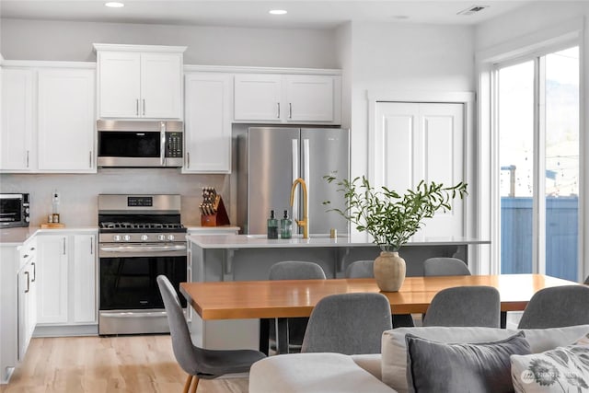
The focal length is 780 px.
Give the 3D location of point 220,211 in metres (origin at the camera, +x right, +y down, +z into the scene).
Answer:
(-0.64, 0.13, 6.78)

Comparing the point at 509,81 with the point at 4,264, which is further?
the point at 509,81

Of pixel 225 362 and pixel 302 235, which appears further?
pixel 302 235

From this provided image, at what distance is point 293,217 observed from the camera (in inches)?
246

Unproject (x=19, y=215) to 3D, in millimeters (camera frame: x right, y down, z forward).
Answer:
(-2240, 158, 6395)

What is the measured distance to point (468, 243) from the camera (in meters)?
5.14

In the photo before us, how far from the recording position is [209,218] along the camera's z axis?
664 cm

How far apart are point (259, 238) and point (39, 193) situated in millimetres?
2419

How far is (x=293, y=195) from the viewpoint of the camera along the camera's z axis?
5375 millimetres

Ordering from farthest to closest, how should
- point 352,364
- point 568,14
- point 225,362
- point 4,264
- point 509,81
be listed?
point 509,81 → point 568,14 → point 4,264 → point 225,362 → point 352,364

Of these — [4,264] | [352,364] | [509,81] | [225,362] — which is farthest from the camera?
[509,81]

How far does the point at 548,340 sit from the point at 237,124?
4.78 metres

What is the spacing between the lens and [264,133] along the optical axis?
20.5 feet

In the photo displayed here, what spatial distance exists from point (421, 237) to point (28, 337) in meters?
2.71

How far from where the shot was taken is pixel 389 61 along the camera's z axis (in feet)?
21.8

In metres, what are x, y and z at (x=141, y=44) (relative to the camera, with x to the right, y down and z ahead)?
(-1.31, -1.30, 6.70)

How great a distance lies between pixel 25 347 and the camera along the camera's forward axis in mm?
4934

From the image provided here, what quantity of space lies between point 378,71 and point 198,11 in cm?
158

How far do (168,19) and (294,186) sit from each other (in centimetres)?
212

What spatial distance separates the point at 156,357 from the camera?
5406 millimetres

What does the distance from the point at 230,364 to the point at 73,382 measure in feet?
5.63

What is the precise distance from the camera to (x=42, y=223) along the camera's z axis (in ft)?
21.7

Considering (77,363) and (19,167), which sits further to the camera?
(19,167)
